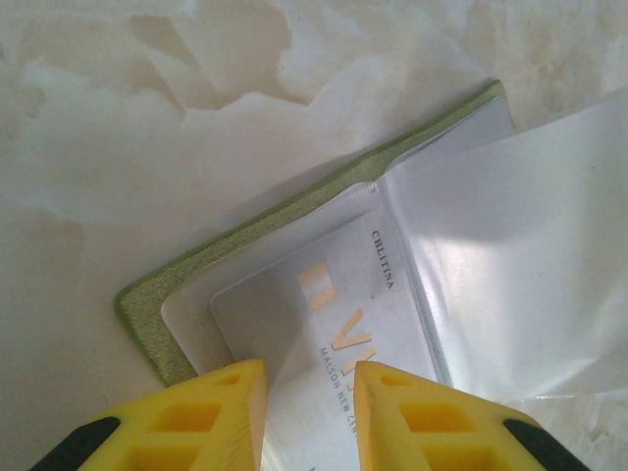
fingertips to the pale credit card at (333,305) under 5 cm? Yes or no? yes
